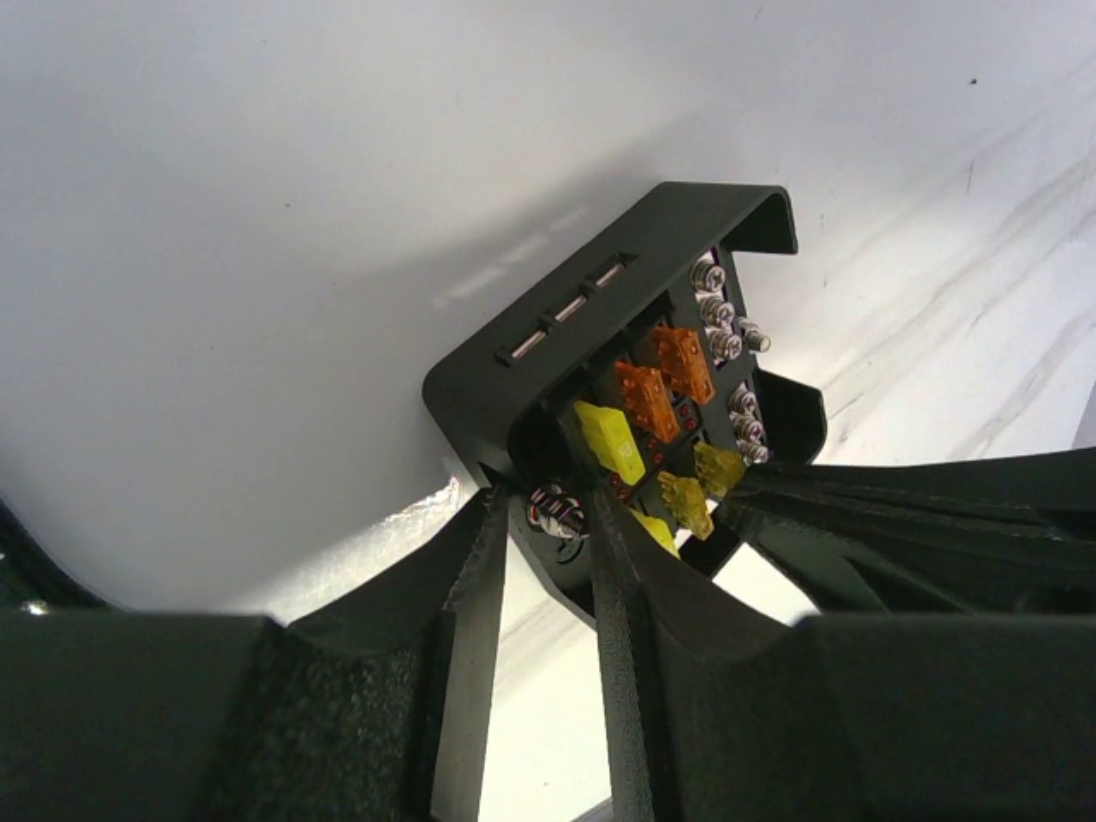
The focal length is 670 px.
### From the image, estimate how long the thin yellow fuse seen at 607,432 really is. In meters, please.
0.017 meters end to end.

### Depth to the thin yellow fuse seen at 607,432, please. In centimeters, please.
The camera is 13.6 centimeters from the thin yellow fuse seen at 607,432.

